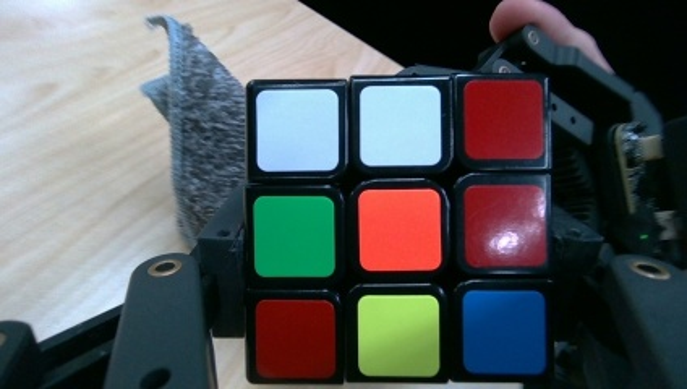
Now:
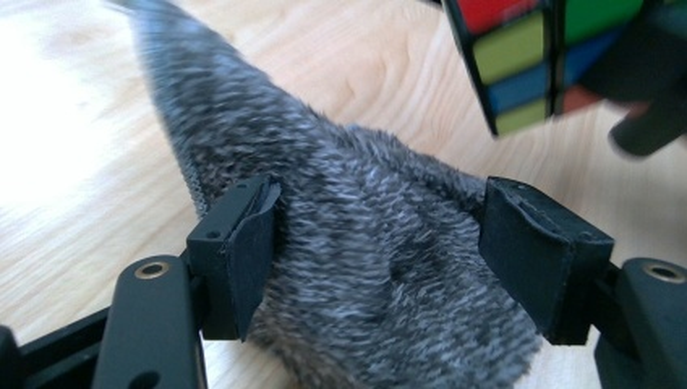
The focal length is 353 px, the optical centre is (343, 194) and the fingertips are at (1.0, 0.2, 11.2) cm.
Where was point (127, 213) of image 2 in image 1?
[102, 178]
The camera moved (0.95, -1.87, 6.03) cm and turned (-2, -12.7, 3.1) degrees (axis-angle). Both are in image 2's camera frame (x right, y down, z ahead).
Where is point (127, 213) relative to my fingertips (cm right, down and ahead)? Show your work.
Same point in image 1: (102, 178)
Lens distortion: small
Without the rotation = (102, 178) rotated by (2, 12.7, -3.1) degrees = (202, 178)
Shift in x = 202 - 127 = 75 px
Pixels from centre = 202 - 343 = -141 px
Depth = (focal length * move right - pixels from centre * move ahead) / shift = (353 * 0.95 - (-141) * 6.03) / 75 = (335.35 - (-850.23)) / 75 = 1185.58 / 75 = 15.8 cm
Right of the camera = (x - centre x) * depth / focal length = (127 - 343) * 15.8 / 353 = -9.7 cm
Down from the camera = (y - centre y) * depth / focal length = (213 - 194) * 15.8 / 353 = 0.9 cm
From the fingertips = (right, down, depth) - fingertips = (-9.7, 0.9, 15.8) - (1.0, 0.2, 11.2) = (-10.7, 0.7, 4.6) cm
Between the fingers? no
